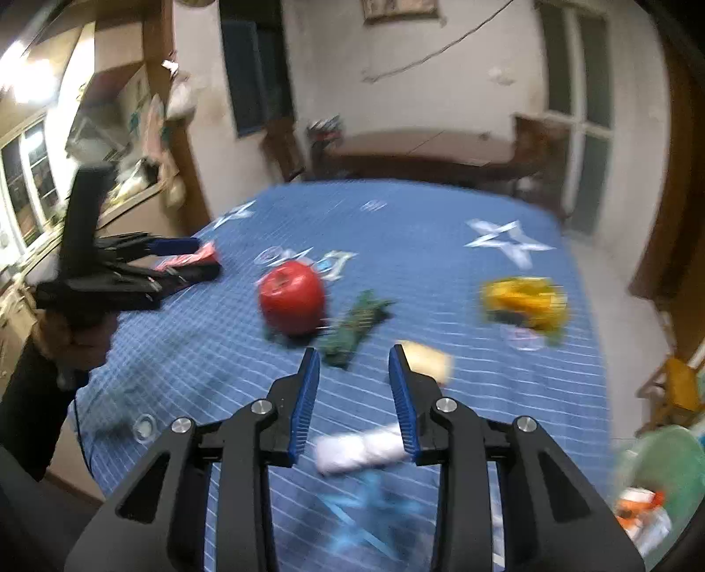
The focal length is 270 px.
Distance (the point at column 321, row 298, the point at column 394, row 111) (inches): 82
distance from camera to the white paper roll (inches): 7
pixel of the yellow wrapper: column 524, row 302
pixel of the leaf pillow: Not in view
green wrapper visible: True
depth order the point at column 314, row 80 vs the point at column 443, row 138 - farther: point at column 314, row 80
